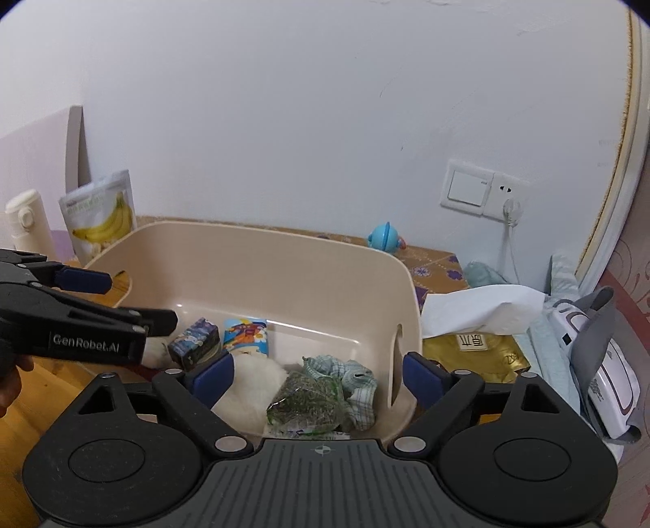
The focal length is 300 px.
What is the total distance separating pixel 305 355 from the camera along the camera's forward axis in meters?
0.317

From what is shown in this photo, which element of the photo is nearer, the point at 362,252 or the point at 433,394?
the point at 433,394

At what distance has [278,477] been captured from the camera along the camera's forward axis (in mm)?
48

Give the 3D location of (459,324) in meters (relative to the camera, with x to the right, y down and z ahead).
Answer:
(0.121, 0.034, 0.248)

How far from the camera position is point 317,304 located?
32.5 cm

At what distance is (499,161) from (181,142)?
582 mm

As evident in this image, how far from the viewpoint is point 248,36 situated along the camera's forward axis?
1.188 feet

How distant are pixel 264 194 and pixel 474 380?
0.515 m

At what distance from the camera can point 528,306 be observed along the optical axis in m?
0.232

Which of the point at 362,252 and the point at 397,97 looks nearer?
the point at 362,252

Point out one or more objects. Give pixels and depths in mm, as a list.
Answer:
- switch plate [471,189]: 471 mm
- white plush [252,386]: 223 mm
- crumpled checked cloth [354,386]: 246 mm

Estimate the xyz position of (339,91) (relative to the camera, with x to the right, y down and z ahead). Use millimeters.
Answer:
(27, -310, 412)

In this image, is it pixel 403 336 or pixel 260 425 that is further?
pixel 403 336

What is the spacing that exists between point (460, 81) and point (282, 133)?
0.311 meters

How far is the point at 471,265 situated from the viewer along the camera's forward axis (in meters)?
0.552

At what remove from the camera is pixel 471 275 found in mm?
541

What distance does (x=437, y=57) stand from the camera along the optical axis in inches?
13.87

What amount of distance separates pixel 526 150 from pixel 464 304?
38.2 cm
